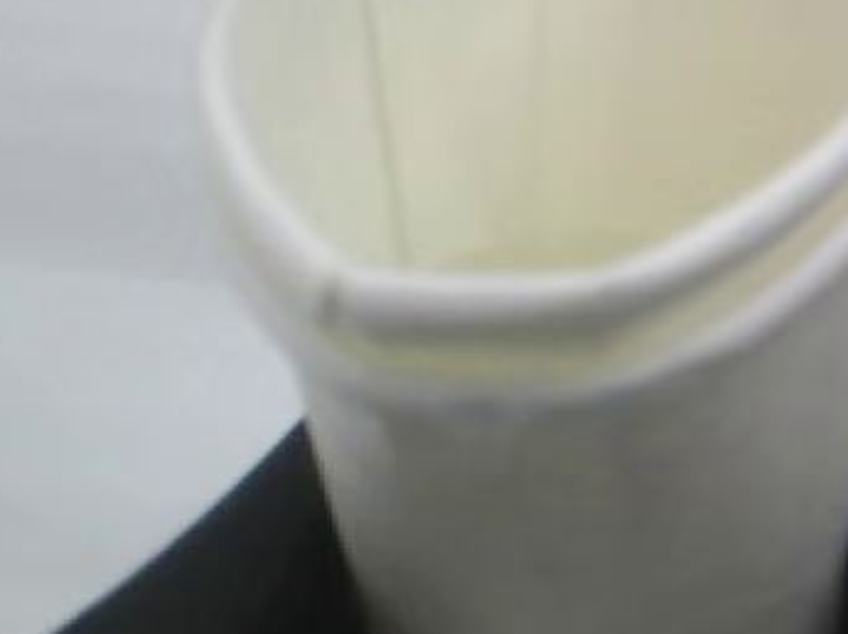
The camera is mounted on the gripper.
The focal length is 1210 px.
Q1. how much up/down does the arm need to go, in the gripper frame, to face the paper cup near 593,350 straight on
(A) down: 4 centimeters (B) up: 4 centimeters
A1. (B) up: 4 centimeters

